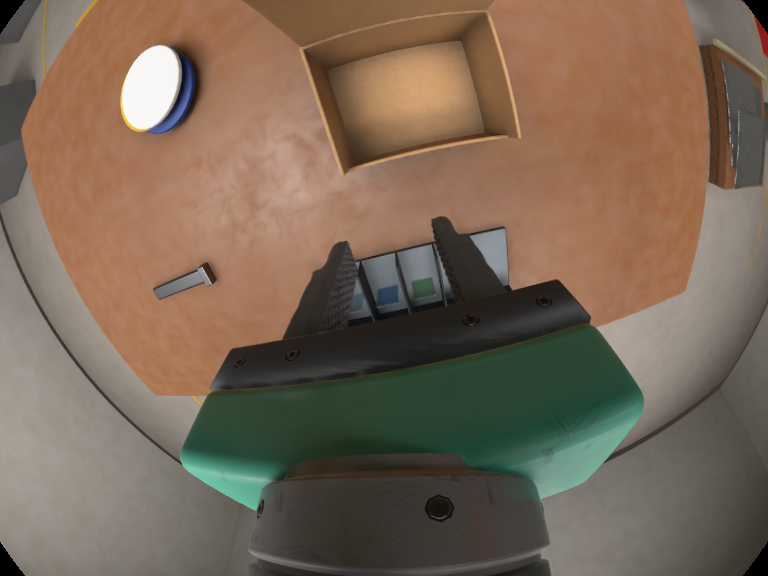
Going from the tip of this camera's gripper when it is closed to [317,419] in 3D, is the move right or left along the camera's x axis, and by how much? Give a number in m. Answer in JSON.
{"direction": "left", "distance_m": 0.020}

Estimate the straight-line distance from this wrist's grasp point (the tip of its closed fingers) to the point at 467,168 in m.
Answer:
0.203

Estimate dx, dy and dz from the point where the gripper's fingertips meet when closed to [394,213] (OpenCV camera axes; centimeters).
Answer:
(0.7, -6.7, 16.5)

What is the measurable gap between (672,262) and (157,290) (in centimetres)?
105.6

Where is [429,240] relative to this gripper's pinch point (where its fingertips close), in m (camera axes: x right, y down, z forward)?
(0.055, -0.036, 0.184)

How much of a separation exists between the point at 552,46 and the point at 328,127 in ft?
1.037

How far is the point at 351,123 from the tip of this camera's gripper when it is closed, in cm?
19.8

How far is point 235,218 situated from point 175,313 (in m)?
0.274

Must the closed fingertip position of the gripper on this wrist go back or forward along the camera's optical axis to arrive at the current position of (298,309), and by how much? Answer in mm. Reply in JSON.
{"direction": "back", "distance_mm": 64}

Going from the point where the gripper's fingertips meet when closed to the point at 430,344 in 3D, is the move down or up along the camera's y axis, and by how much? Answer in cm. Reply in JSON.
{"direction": "down", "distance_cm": 4.2}

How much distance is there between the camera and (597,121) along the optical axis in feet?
0.845

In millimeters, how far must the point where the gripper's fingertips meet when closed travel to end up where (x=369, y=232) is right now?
187

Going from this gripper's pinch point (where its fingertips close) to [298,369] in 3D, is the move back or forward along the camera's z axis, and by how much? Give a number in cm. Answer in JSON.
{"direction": "back", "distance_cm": 11.4}

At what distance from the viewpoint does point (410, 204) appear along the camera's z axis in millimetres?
342

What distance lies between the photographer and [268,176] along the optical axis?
321 millimetres

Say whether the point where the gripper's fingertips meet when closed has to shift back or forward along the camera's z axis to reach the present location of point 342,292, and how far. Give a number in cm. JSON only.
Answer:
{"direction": "back", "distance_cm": 3.7}

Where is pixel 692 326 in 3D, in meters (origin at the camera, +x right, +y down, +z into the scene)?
(3.187, 0.398, 1.553)

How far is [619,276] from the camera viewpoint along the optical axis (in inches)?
15.19

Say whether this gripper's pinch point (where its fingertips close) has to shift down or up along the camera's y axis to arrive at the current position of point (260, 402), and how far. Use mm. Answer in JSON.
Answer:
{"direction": "down", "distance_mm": 57}

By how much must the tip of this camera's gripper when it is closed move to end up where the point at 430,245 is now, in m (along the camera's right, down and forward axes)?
(0.056, -0.028, 0.179)
